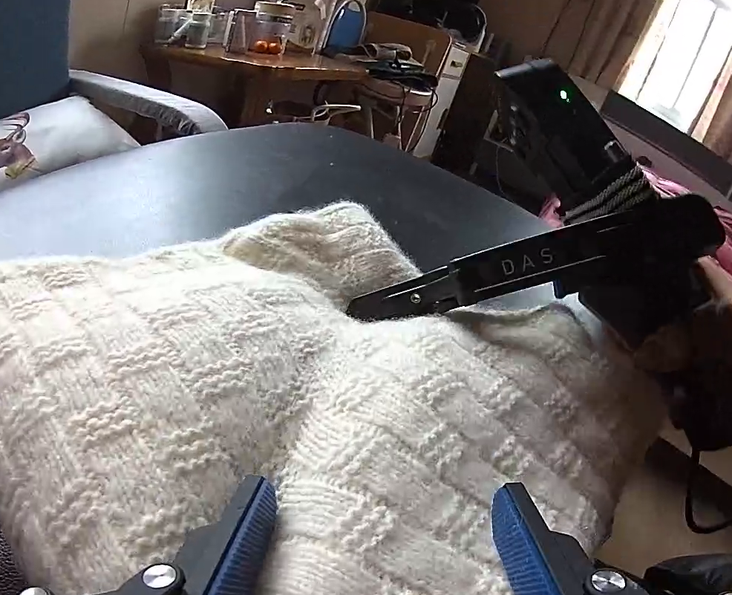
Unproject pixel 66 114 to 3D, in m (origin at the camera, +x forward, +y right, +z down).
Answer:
(0.676, -0.558, -0.369)

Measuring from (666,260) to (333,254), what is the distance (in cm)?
16.5

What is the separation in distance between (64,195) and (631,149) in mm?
2800

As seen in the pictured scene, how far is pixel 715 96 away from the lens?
6.375ft

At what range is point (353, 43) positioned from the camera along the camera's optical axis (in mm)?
1782

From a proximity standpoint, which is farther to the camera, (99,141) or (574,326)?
(99,141)

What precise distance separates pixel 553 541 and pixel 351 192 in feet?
1.53

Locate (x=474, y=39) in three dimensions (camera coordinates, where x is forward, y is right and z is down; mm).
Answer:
(2136, 555, -1412)

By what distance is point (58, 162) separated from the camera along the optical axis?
0.61 metres

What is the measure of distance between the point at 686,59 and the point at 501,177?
4.866 feet

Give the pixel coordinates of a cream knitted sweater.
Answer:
(161, 367)

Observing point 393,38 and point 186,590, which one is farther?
point 393,38

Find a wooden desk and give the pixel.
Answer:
(265, 62)

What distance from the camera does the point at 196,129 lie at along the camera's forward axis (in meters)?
0.66

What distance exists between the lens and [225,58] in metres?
1.02

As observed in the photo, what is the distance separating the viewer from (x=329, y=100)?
144.7 centimetres

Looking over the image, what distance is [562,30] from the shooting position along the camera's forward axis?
91.28 inches

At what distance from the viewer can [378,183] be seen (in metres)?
0.56
